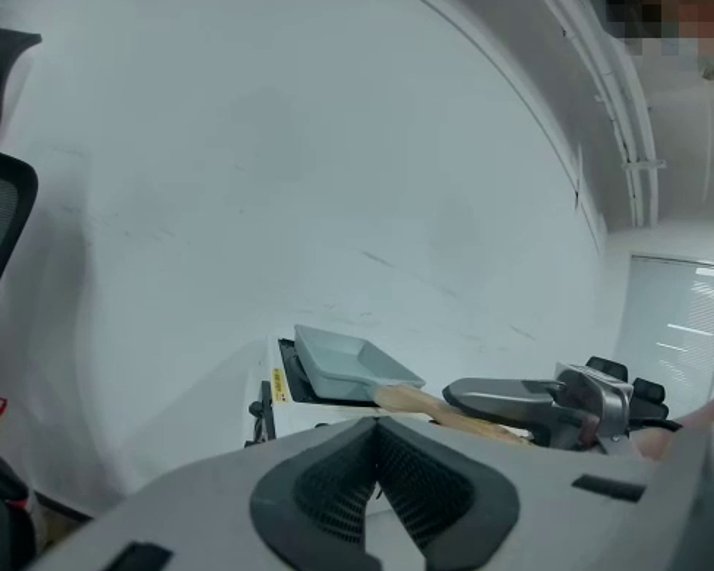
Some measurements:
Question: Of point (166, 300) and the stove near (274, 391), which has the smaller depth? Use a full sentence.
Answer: Depth-wise, of point (166, 300) and the stove near (274, 391), the nearer is the stove near (274, 391).

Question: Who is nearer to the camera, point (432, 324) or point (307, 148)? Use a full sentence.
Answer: Of the two, point (432, 324) and point (307, 148), the one nearest the camera is point (307, 148).

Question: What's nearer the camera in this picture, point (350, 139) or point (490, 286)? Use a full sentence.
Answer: Measured from the camera, the closer of point (350, 139) and point (490, 286) is point (350, 139).

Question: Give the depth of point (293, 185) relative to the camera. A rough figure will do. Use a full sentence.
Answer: Point (293, 185) lies at roughly 44 cm from the camera.

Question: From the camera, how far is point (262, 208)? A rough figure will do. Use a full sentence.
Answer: In camera coordinates, point (262, 208) has a depth of 42 cm.

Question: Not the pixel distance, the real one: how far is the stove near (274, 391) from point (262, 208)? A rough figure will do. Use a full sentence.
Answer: The estimated distance from point (262, 208) to the stove near (274, 391) is 35 cm.

